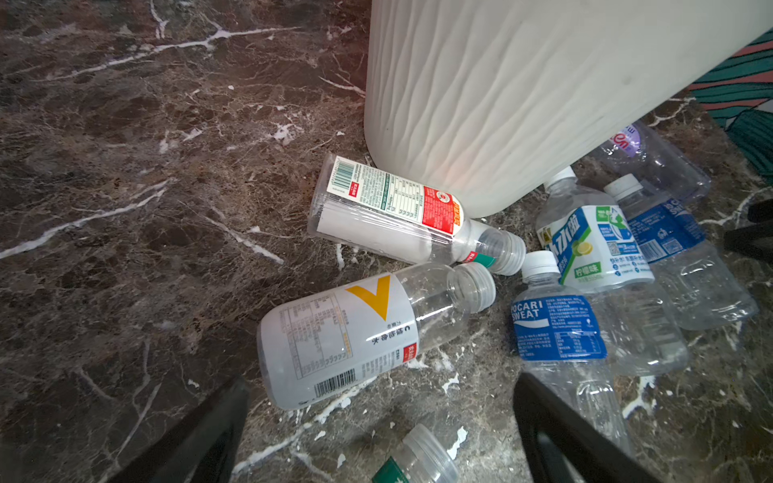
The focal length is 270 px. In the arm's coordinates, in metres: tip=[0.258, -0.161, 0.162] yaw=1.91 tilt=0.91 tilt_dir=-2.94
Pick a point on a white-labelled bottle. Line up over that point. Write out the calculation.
White-labelled bottle: pixel (334, 337)
Spot straight below the gripper: (350, 379)
Gap right in the picture ≈ -0.012 m
Gap up in the picture ≈ 0.022 m
Picture right, in the arm's axes = (cos(yaw), sin(yaw)) = (cos(1.91), sin(1.91)) = (-0.333, 0.943)
Picture up, in the arm's axes = (-sin(yaw), cos(yaw)) = (-0.943, -0.333)
Move = gap right × picture right + gap up × picture up = -0.012 × (-0.333, 0.943) + 0.022 × (-0.943, -0.333) = (-0.017, -0.019) m
New position = tip + move = (0.258, -0.161) + (-0.017, -0.019) = (0.241, -0.180) m
Distance to move = √((-0.017)² + (-0.019)²) = 0.025 m
Lined up before moving (within 0.02 m)? 0.025 ≥ 0.02, so no
